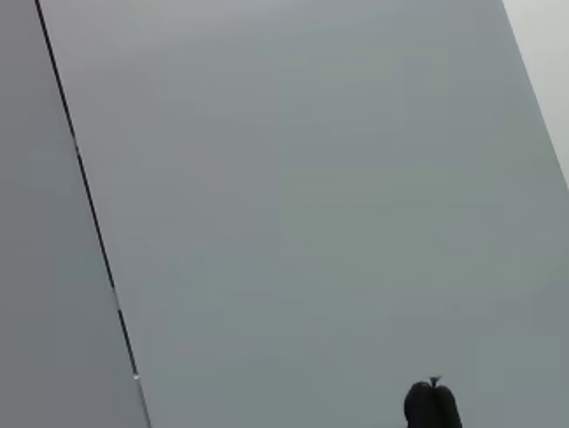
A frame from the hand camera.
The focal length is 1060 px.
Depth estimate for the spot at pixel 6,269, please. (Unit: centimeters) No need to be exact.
84 cm
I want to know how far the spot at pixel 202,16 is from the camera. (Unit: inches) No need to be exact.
39 in
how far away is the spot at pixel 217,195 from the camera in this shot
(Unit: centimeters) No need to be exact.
97 cm
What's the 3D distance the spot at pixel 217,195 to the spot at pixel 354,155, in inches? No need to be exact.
5 in
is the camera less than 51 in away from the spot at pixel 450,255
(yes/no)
yes
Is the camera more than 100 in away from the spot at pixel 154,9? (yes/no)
no
